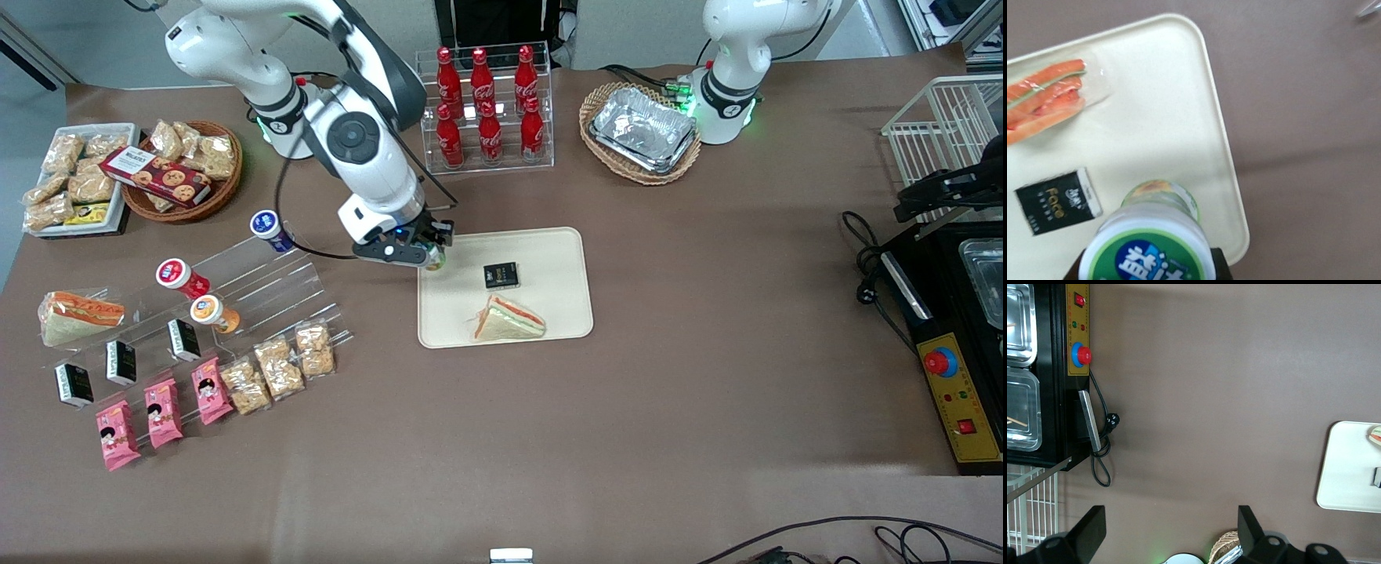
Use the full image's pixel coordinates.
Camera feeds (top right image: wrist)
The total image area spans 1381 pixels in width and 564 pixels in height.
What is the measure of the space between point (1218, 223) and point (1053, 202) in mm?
173

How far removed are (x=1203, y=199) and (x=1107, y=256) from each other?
0.725ft

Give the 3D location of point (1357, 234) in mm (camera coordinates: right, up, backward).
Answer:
(174, -102, -345)

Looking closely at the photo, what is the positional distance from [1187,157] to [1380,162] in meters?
0.196

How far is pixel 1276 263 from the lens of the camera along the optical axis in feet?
1.151

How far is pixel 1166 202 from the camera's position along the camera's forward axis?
14.8 cm

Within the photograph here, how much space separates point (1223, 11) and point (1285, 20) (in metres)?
0.060

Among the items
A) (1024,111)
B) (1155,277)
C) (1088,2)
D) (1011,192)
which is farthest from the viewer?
(1011,192)

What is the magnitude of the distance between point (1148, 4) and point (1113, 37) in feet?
0.155

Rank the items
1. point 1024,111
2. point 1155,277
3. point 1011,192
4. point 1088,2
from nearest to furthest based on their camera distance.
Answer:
1. point 1155,277
2. point 1024,111
3. point 1088,2
4. point 1011,192

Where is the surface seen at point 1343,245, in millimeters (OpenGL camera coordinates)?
(161, -116, -347)

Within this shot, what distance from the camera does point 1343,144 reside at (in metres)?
0.330

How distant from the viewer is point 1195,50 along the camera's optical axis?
0.314m

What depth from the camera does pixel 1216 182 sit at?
33.3cm

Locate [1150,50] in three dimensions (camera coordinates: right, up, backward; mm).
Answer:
(-43, 89, -314)

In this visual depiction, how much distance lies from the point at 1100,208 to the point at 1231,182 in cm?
14.3

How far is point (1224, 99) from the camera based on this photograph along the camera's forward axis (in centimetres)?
32.4

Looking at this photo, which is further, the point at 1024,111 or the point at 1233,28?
the point at 1233,28

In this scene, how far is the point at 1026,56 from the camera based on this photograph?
0.306 m

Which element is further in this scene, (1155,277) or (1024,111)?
(1024,111)

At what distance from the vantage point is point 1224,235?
0.341m

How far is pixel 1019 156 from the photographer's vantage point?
33.1 cm

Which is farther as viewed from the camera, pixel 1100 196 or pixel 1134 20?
pixel 1100 196
